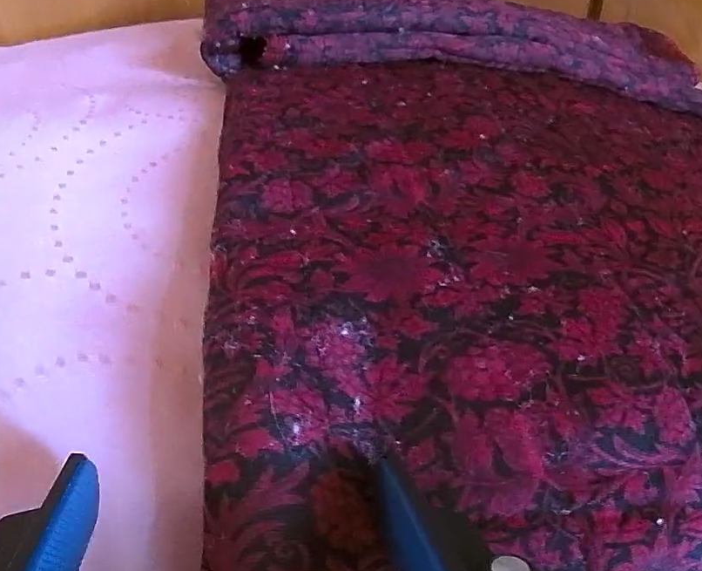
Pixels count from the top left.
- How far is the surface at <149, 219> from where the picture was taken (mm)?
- It's 200 mm away.
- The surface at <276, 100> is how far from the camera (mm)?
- It's roughly 256 mm from the lens.
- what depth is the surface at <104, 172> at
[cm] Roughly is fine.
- That's 22 cm.
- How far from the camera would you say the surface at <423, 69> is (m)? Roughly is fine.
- Depth: 0.31 m.
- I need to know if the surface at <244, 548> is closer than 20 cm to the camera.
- Yes
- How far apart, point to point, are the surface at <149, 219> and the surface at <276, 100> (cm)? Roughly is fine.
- About 10 cm apart.
